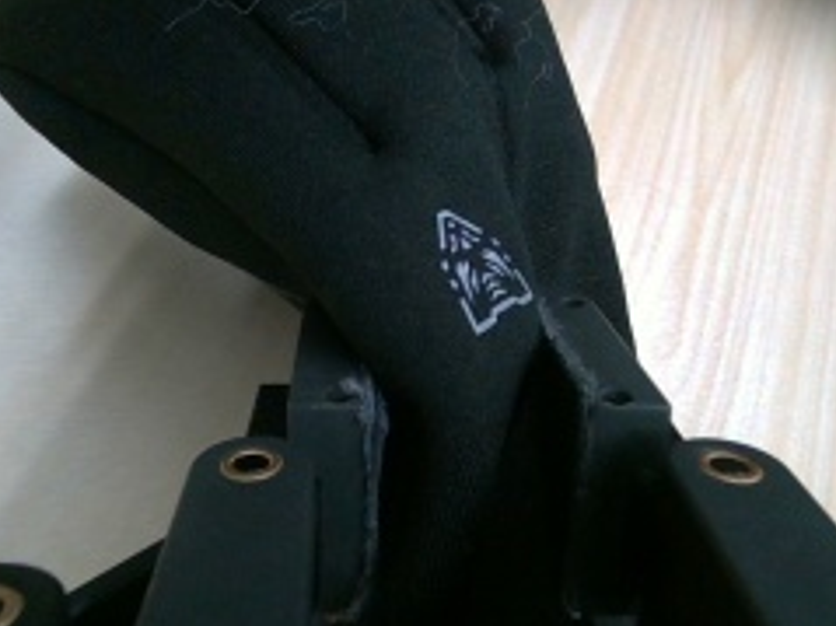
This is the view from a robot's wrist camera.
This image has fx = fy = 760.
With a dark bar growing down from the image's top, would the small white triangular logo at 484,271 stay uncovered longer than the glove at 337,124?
yes

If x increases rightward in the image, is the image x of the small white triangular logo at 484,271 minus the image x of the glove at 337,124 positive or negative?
positive

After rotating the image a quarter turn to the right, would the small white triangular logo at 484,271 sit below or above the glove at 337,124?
below

